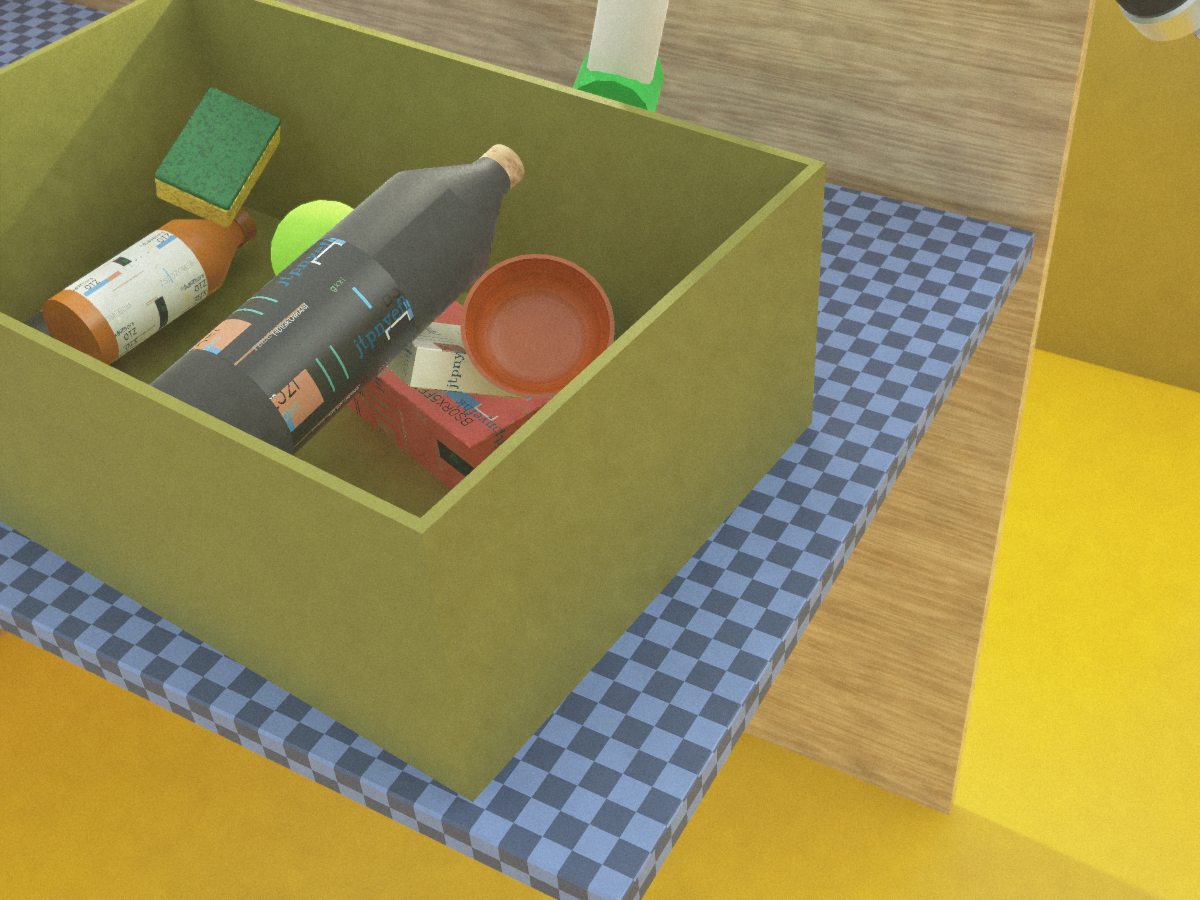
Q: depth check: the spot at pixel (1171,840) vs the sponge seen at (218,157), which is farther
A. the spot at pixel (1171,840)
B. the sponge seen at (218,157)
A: A.
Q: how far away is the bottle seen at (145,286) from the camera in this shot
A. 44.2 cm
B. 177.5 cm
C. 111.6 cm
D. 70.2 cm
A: C.
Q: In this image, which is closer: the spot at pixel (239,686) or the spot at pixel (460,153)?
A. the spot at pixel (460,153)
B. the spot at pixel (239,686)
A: B.
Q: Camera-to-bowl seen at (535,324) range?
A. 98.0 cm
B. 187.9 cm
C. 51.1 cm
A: A.
